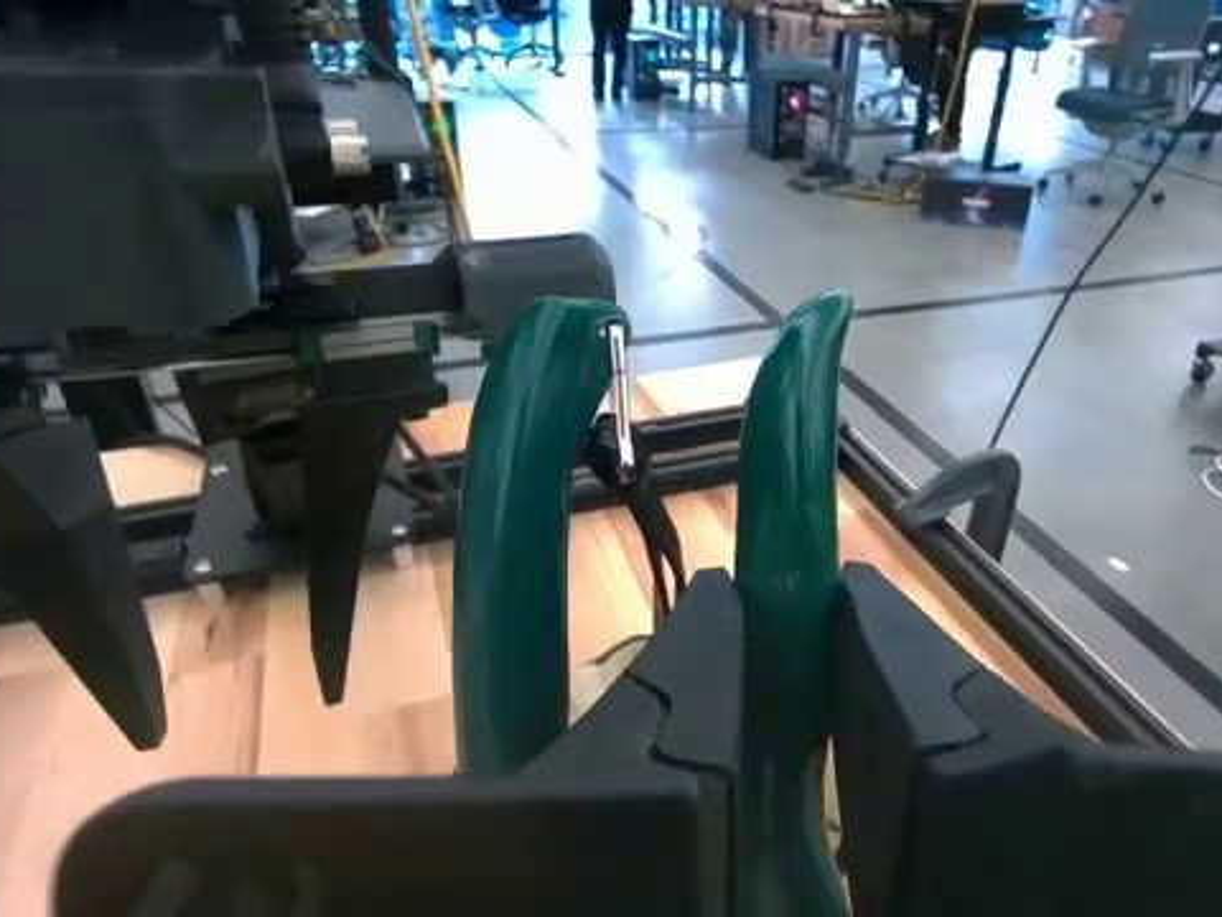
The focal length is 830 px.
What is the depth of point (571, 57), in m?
5.985
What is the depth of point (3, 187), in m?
0.101
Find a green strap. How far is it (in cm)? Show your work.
Position in the image: (790, 421)
Edges: (743, 604), (832, 605)
Size in the image = √((832 − 743)² + (605 − 604)²) = 89 px
Actual size ≈ 1.1 cm
Distance from the camera = focal length × actual size ÷ size in the image = 830 × 1.1 ÷ 89 = 10.3 cm
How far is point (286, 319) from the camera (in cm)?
17.1
